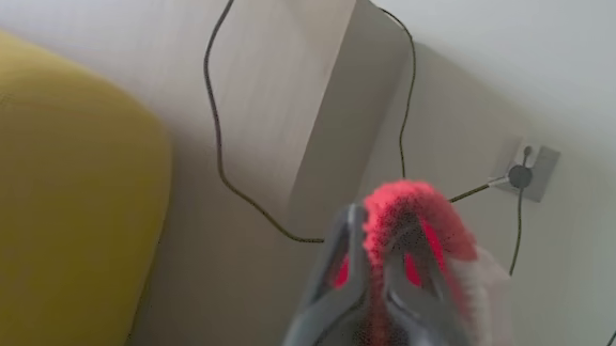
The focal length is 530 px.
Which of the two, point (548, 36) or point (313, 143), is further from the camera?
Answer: point (548, 36)
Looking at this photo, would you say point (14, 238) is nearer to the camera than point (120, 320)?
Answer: Yes
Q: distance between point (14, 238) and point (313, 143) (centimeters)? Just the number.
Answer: 34.5
